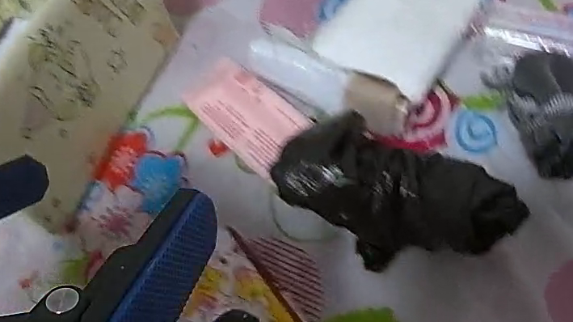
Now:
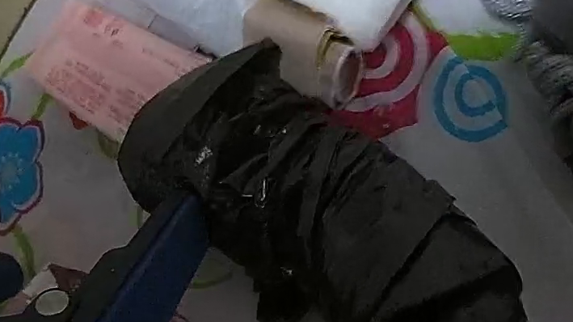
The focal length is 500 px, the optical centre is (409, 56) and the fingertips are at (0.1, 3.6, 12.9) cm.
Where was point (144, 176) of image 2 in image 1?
[291, 181]
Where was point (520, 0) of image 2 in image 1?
[502, 75]
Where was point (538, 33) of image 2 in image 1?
[514, 90]
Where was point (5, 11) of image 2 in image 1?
[141, 77]
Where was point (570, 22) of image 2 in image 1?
[531, 82]
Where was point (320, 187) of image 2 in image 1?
[415, 170]
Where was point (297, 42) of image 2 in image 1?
[379, 100]
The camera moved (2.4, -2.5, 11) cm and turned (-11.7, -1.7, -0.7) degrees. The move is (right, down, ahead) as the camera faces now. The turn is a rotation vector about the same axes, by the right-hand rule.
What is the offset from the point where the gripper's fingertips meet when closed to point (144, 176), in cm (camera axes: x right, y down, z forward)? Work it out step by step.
Match in image 1: (291, 181)
Lens distortion: too large to triangulate
Estimated depth ≈ 11.0 cm
Right of the camera ≈ -6.6 cm
Down from the camera ≈ 3.0 cm
From the fingertips = (right, down, depth) - fingertips = (-6.6, 3.0, 11.0) - (0.1, 3.6, 12.9) = (-6.7, -0.6, -1.9) cm
Would closing now pinch that exact spot? no
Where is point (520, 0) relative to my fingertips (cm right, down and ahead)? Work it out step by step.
Match in image 1: (502, 75)
Lens distortion: too large to triangulate
Estimated depth ≈ 16.3 cm
Right of the camera = (x - centre x) * depth / focal length = (520 - 409) * 16.3 / 500 = 3.6 cm
Down from the camera = (y - centre y) * depth / focal length = (0 - 56) * 16.3 / 500 = -1.8 cm
From the fingertips = (right, down, depth) - fingertips = (3.6, -1.8, 16.3) - (0.1, 3.6, 12.9) = (3.5, -5.4, 3.4) cm
Would closing now pinch that exact spot? no
